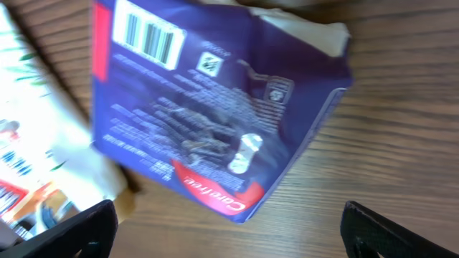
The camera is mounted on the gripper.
Question: Copying the photo's arrangement of the blue-and-red Carefree liner pack and the barcode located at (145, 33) onto a shelf, which side would the barcode occupy, right or left?
[A] right
[B] left
Answer: B

Question: In photo terms, if a rope tied to the barcode is pulled leftwards, does the barcode move toward the centre or away from the centre?
[A] toward the centre
[B] away from the centre
Answer: B

Question: Would the barcode have a smaller row number than the blue-and-red Carefree liner pack in an image array where row 0 is the top?
[A] yes
[B] no
Answer: A

